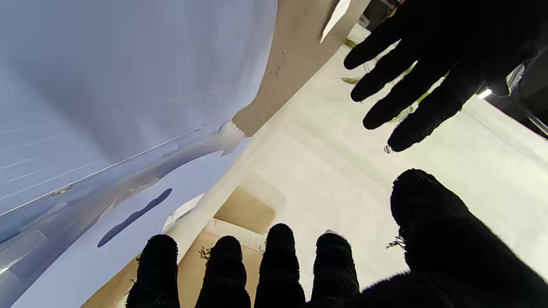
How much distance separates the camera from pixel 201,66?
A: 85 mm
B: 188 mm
B: 188 mm
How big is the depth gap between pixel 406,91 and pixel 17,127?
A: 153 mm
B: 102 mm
B: 102 mm
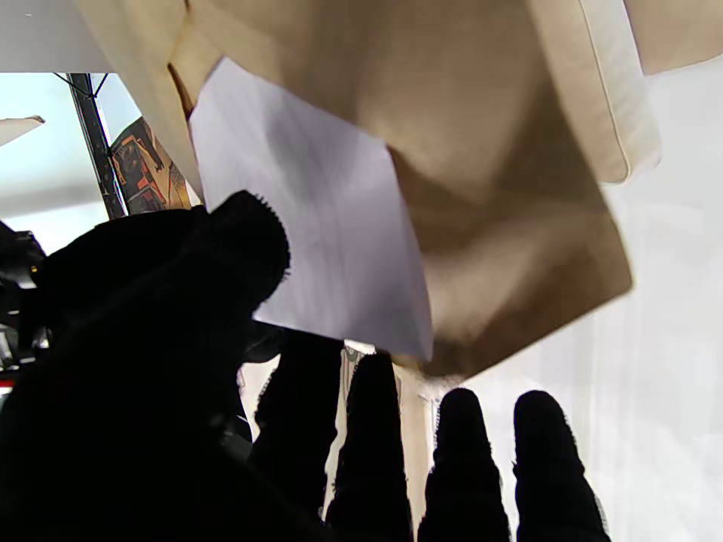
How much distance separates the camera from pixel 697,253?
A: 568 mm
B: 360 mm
B: 360 mm
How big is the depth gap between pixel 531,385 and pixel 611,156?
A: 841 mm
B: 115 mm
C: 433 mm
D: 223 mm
B: 115 mm
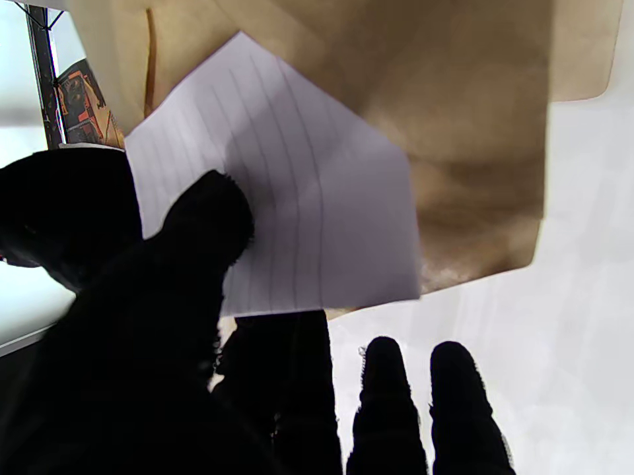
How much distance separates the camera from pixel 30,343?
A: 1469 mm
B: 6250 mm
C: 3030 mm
C: 3030 mm
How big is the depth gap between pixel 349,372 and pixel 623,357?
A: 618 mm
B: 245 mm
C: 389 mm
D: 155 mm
B: 245 mm
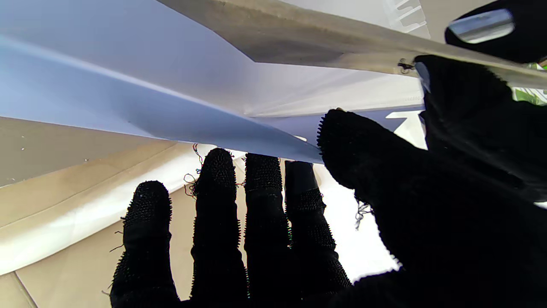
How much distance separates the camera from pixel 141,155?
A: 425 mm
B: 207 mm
A: 425 mm
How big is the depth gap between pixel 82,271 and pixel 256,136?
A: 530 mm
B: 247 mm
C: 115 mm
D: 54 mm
B: 247 mm
